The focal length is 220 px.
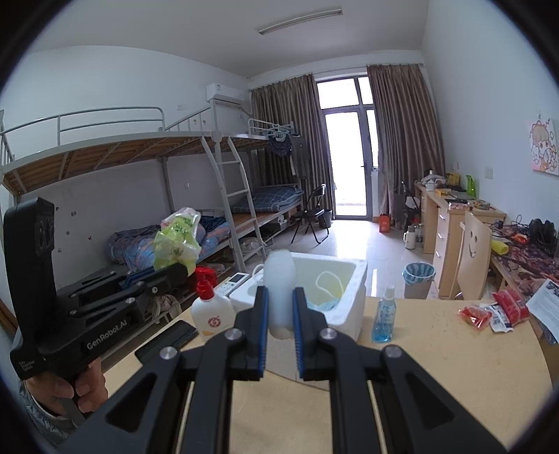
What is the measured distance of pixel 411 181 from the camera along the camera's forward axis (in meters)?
2.85

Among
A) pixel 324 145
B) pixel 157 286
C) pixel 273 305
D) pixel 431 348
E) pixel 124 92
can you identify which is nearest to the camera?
pixel 273 305

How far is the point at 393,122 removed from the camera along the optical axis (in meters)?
2.68

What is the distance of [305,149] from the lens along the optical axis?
3467mm

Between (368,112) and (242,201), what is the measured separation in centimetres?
267.4

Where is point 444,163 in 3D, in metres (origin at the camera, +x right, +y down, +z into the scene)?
(2.568, -1.163, 2.443)

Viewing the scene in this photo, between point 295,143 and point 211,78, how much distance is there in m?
1.88

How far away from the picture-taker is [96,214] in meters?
1.61

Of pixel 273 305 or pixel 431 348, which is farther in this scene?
pixel 431 348

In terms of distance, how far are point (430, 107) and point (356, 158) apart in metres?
1.67

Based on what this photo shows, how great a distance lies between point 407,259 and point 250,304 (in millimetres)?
2350

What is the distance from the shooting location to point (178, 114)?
2370 mm

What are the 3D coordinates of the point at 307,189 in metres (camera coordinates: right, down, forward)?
(0.506, -0.866, 3.766)

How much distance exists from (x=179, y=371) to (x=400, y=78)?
13.173ft

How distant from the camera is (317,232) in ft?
10.84

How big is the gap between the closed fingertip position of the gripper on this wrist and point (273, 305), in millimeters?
12

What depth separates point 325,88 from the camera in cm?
313.6

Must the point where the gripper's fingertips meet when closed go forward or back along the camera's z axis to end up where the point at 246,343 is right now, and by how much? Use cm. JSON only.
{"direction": "back", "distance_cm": 5.4}

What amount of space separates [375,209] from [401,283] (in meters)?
2.05

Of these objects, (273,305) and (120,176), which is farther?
(120,176)

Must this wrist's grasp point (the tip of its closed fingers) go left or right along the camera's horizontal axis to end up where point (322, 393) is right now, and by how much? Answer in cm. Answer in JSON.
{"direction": "right", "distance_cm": 6.8}

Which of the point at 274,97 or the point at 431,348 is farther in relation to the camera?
the point at 274,97

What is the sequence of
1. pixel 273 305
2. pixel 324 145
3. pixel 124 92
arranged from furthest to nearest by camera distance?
pixel 324 145, pixel 124 92, pixel 273 305

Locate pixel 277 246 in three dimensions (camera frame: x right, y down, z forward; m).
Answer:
(-0.031, 0.120, 2.942)

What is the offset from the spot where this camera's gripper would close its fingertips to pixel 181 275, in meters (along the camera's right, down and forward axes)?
(-0.089, -0.004, 0.045)

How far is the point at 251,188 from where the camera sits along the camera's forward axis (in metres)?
3.96

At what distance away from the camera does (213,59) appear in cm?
249.6
